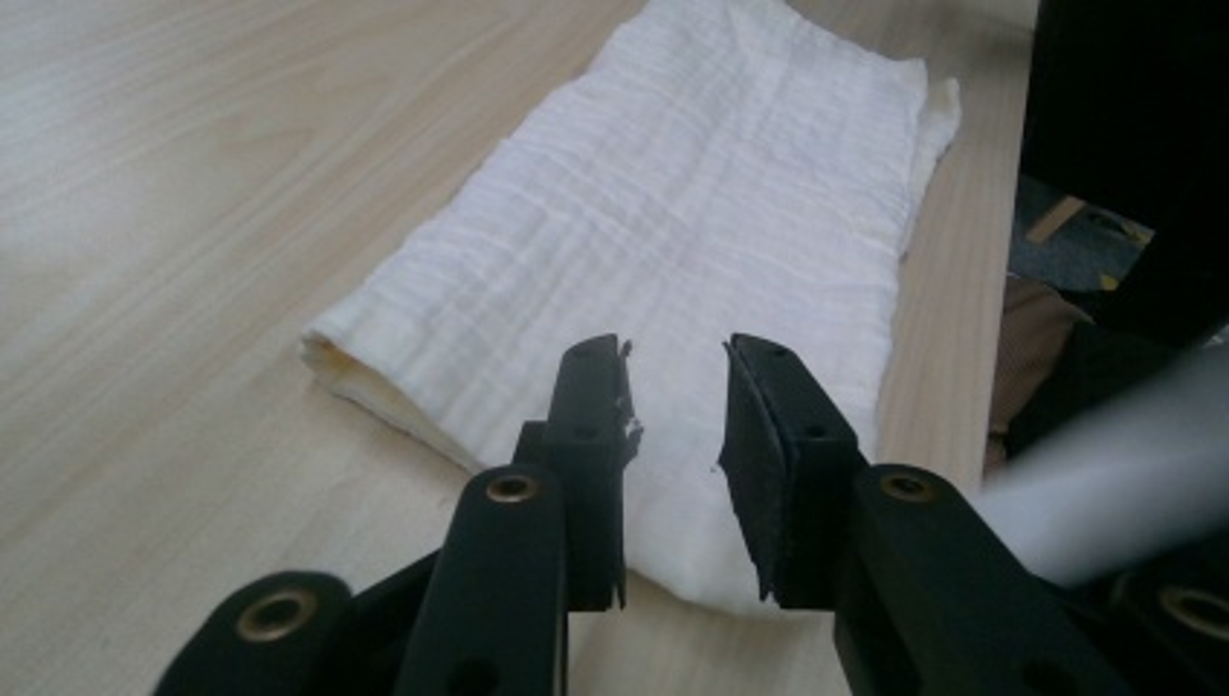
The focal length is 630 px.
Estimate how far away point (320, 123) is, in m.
0.21
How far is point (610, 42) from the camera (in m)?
0.26
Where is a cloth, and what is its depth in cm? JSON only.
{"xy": [697, 218], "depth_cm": 22.2}
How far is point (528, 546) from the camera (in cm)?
6.1
